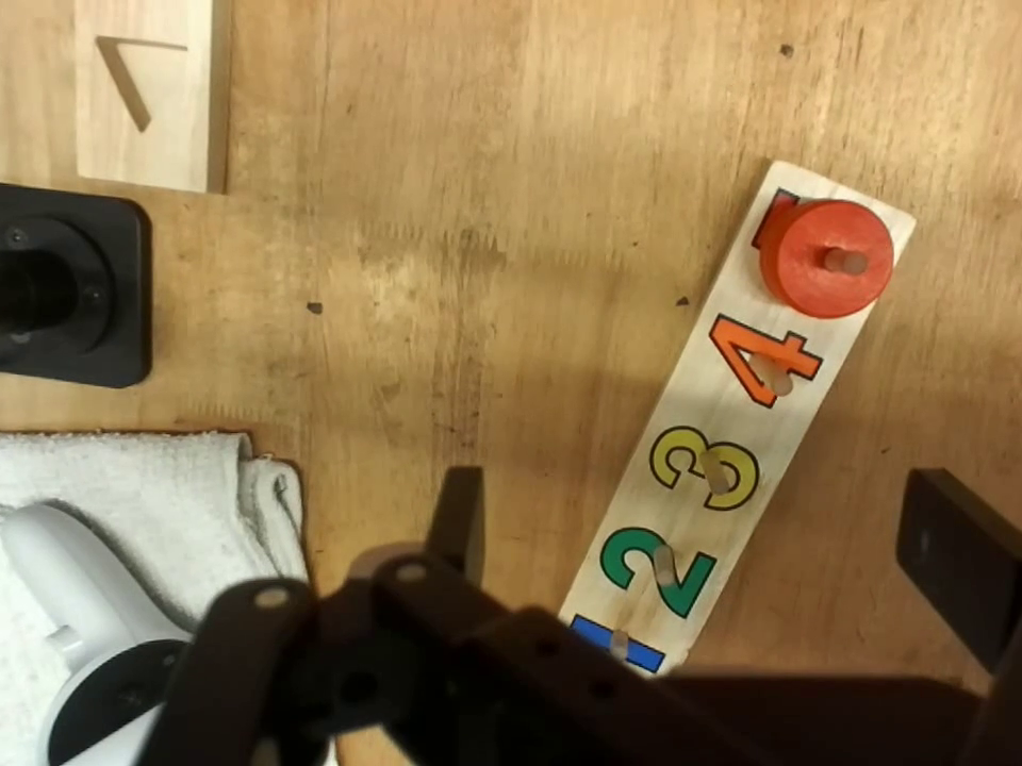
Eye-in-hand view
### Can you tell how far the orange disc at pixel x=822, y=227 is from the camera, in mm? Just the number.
246

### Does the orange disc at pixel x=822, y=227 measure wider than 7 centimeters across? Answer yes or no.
no

